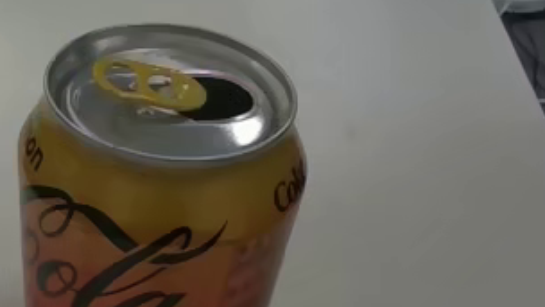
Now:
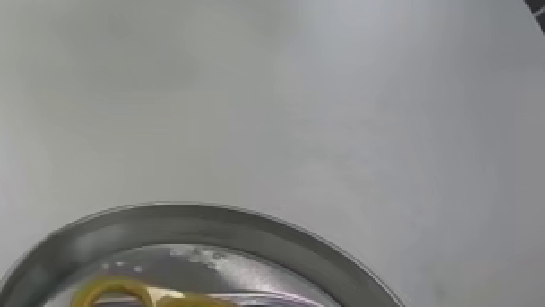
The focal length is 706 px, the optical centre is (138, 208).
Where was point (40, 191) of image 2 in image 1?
[24, 73]
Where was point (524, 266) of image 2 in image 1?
[422, 116]
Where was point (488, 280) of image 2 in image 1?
[392, 128]
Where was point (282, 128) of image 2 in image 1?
[226, 15]
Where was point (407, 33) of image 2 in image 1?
out of view
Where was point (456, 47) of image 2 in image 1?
out of view
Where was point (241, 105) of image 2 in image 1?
out of view
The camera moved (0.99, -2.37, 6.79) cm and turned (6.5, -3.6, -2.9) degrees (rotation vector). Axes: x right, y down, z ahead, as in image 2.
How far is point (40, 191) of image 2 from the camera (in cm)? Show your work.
Match in image 1: (24, 73)
Lens distortion: small
Corrected for the turn = (24, 73) rotated by (-6.5, 3.6, 2.9) degrees = (75, 151)
Shift in y = 151 - 191 = -40 px
Pixels from centre = 151 - 208 = -57 px
Depth = (focal length * move down - pixels from centre * move ahead) / shift = (706 * (-2.37) - (-57) * 6.79) / (-40) = (-1673.22 - (-387.03)) / (-40) = -1286.19 / (-40) = 32.2 cm
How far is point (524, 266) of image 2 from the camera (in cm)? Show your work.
Match in image 1: (422, 116)
Lens distortion: small
Corrected for the turn = (422, 116) rotated by (-6.5, 3.6, 2.9) degrees = (475, 211)
Shift in y = 211 - 266 = -55 px
Pixels from centre = 211 - 208 = 3 px
Depth = (focal length * move down - pixels from centre * move ahead) / shift = (706 * (-2.37) - 3 * 6.79) / (-55) = (-1673.22 - 20.37) / (-55) = -1693.59 / (-55) = 30.8 cm
